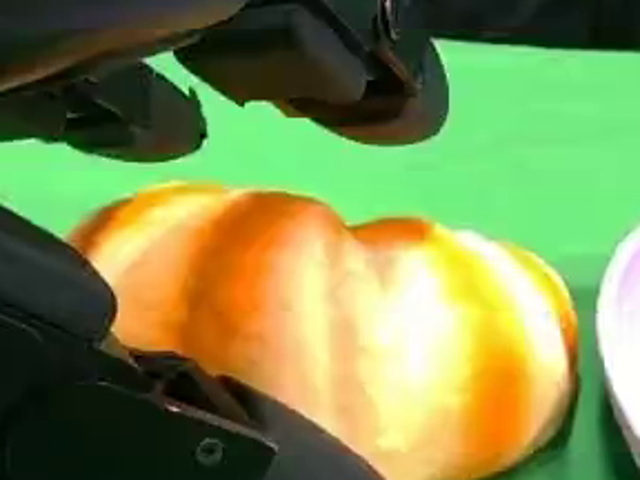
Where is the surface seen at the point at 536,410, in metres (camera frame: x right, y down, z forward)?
(0.038, 0.030, 0.156)

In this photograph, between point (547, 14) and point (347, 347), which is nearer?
point (347, 347)

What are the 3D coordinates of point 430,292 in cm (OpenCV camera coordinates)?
(1.8, 0.9, 15.0)

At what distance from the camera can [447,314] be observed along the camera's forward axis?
0.490 feet

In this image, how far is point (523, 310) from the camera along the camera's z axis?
0.16 m

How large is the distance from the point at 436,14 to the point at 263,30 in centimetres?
72.1

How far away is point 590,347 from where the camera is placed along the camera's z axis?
204 mm

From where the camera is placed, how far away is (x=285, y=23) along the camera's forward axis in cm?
11.6

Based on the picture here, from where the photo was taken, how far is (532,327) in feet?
0.51

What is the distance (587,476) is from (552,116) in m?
0.20

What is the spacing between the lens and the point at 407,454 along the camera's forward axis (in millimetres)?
144

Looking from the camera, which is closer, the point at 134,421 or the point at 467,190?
the point at 134,421

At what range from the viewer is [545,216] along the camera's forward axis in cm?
26.8

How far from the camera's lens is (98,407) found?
9.0 centimetres
